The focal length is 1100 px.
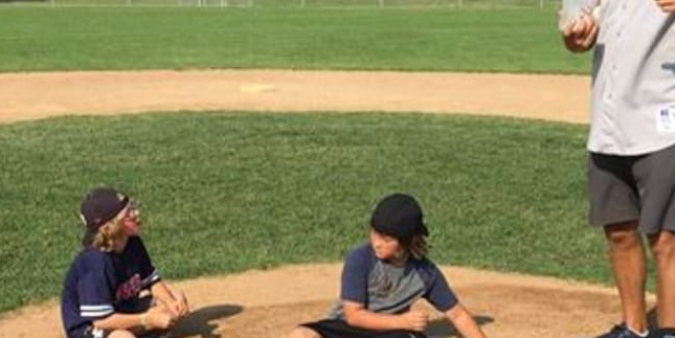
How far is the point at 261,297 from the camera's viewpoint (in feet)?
22.2

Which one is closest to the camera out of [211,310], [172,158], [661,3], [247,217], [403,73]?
[661,3]

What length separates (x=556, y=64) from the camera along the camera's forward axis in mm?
20145

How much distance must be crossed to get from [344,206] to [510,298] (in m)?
2.50

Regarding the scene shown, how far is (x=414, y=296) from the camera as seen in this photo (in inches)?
204

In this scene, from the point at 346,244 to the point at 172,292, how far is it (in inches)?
89.0

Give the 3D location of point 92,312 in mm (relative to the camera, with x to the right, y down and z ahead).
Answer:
(-1246, 729, 5537)

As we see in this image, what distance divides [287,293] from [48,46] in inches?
671

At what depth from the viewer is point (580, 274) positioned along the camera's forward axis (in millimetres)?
7282

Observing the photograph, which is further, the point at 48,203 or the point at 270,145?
the point at 270,145

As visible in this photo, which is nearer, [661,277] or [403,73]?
[661,277]

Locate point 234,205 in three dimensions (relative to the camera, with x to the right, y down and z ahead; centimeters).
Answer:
(-84, 30, 895)

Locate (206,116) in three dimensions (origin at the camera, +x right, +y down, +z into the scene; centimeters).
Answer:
(-158, -63, 1318)

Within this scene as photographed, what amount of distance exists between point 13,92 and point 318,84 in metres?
4.57

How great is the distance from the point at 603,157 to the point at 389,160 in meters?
5.30

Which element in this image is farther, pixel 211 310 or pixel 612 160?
pixel 211 310

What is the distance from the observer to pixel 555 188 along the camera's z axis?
9.61 metres

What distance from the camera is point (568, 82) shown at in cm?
1761

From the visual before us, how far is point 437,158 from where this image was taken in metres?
10.8

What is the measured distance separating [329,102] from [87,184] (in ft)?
19.2

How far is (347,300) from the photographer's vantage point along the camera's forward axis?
515cm

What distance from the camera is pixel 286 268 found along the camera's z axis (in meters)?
7.40

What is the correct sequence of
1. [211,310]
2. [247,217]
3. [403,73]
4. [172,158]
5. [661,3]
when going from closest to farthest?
1. [661,3]
2. [211,310]
3. [247,217]
4. [172,158]
5. [403,73]
